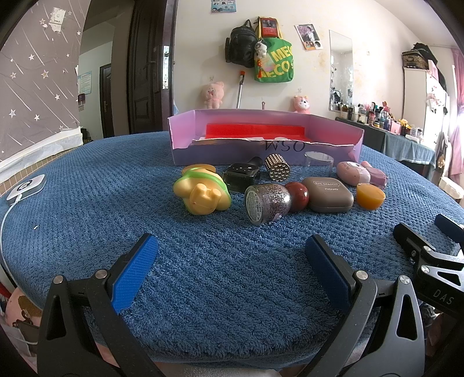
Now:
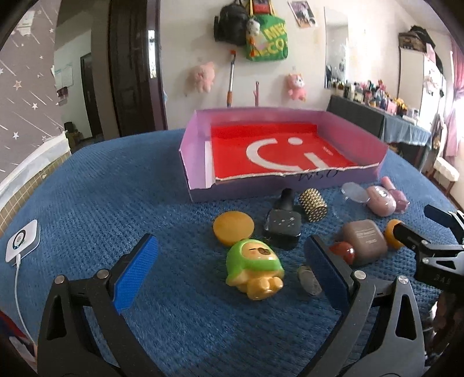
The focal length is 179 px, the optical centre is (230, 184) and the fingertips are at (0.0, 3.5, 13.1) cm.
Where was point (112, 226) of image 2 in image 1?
[106, 176]
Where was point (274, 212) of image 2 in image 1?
[235, 164]
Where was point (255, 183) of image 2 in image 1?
[226, 150]
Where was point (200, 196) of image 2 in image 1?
[181, 159]
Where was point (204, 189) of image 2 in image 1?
[183, 149]
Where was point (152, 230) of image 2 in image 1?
[137, 178]
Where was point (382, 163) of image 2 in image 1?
[359, 148]
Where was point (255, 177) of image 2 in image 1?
[224, 140]
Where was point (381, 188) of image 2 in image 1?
[355, 163]
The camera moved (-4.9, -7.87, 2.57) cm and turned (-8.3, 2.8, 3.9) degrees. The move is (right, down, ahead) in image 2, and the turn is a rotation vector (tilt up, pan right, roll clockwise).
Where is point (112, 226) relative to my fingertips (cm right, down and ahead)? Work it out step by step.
Match in image 1: (106, 176)
Lens distortion: too large to triangulate
Depth by eye ≈ 17.7 cm
Right of the camera ≈ -14.2 cm
Down from the camera ≈ 5.0 cm
From the fingertips = (right, down, depth) − fingertips = (-14.2, 5.0, 17.7) − (0.0, 3.5, 13.1) = (-14.2, 1.5, 4.6) cm
Between the fingers? no
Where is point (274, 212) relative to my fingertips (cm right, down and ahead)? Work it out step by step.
Match in image 1: (235, 164)
Lens distortion: small
With the camera's turn undone = (235, 164) rotated by (8.3, -2.8, -3.9) degrees = (224, 137)
Parallax in y = 137 − 212 = -75 px
Pixels from centre = 137 − 184 = -47 px
Depth = (focal length × move down − pixels from centre × move ahead) ÷ parallax = (179 × (-7.87) − (-47) × 2.57) ÷ (-75) = (-1408.73 − (-120.79)) ÷ (-75) = -1287.94 ÷ (-75) = 17.2 cm
Right of the camera ≈ 4.4 cm
Down from the camera ≈ 2.7 cm
From the fingertips = (right, down, depth) − fingertips = (4.4, 2.7, 17.2) − (0.0, 3.5, 13.1) = (4.4, -0.8, 4.1) cm
Between the fingers? no
